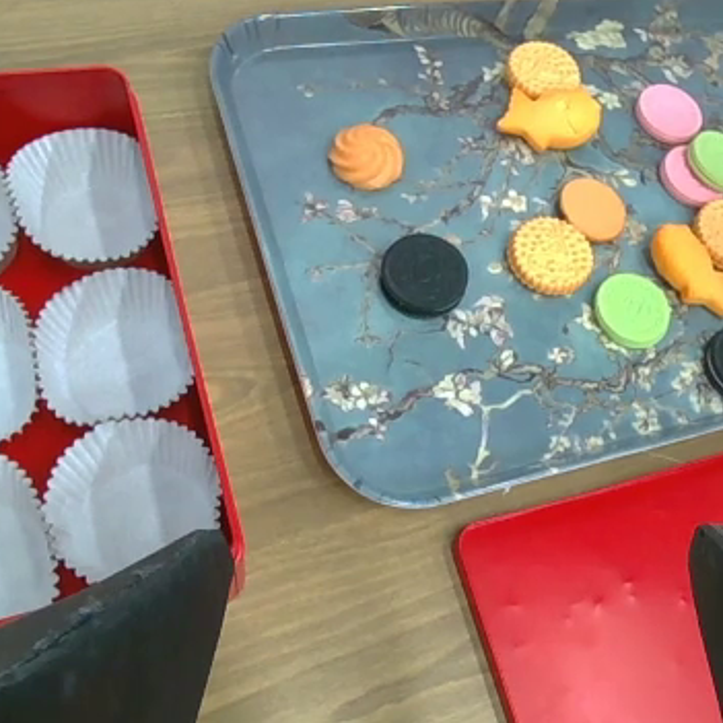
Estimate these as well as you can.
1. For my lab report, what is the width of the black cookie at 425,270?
Measured across, the black cookie at 425,270 comes to 1.8 inches.
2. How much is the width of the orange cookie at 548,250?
In reality, the orange cookie at 548,250 is 1.9 inches wide.
